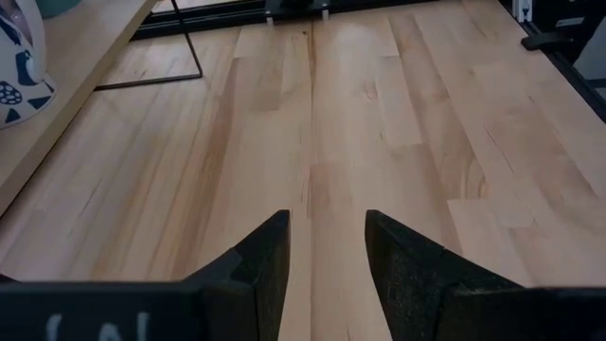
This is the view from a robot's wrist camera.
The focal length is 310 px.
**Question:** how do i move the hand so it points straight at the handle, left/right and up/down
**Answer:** 21.9 cm left, then 5.6 cm up

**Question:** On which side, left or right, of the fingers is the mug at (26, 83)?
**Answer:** left

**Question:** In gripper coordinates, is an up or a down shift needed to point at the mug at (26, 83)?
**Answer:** up

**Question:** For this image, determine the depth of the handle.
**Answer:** 23.5 cm

